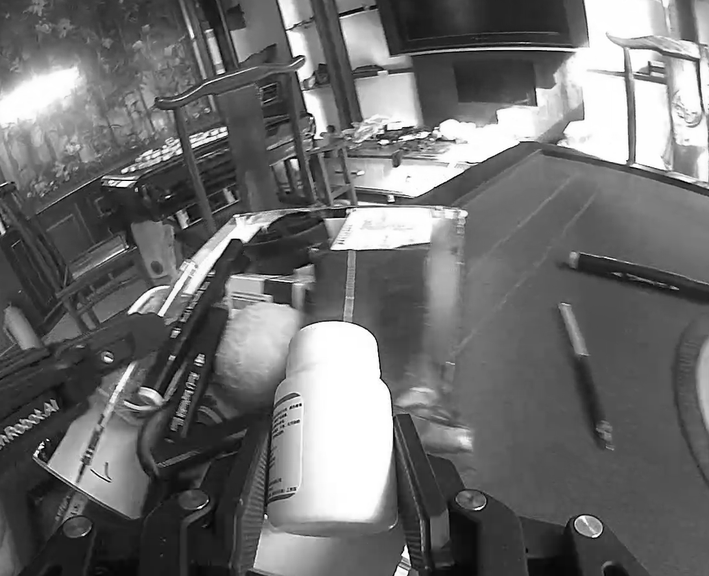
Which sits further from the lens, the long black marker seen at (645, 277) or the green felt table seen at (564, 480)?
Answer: the long black marker
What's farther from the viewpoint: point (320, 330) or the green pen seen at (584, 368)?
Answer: the green pen seen at (584, 368)
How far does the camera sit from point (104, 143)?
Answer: about 2.366 m
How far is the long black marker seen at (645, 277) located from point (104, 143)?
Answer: about 3.110 m
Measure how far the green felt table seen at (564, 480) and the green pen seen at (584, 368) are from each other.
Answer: about 0.084 m
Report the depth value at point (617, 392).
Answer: about 0.206 m
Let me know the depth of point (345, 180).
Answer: about 2.507 m
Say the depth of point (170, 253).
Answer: about 2.240 m
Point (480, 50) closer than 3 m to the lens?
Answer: yes
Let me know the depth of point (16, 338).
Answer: about 1.802 m
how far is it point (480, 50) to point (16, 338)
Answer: about 3.257 m
